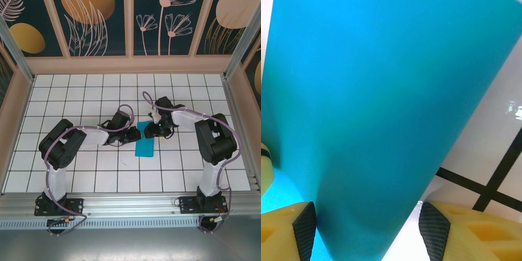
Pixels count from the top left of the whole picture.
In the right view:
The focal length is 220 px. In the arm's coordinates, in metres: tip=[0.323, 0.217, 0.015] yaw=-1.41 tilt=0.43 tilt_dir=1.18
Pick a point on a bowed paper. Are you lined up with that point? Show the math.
Bowed paper: pixel (382, 98)
Spot straight below the gripper: (370, 212)
Offset right in the picture ≈ 0.006 m
Offset up in the picture ≈ 0.050 m
Picture right, in the arm's axes = (cos(yaw), sin(yaw)) = (cos(-1.41), sin(-1.41)) = (0.160, -0.987)
Picture up, in the arm's axes = (-sin(yaw), cos(yaw)) = (0.987, 0.160)
Move = offset right × picture right + offset up × picture up = 0.006 × (0.160, -0.987) + 0.050 × (0.987, 0.160) = (0.050, 0.002) m
Goal = tip + move = (0.323, 0.217) + (0.050, 0.002) = (0.373, 0.219) m
Distance to move = √(0.050² + 0.002²) = 0.050 m
Lined up (within 0.02 m)? 0.050 ≥ 0.02, so no
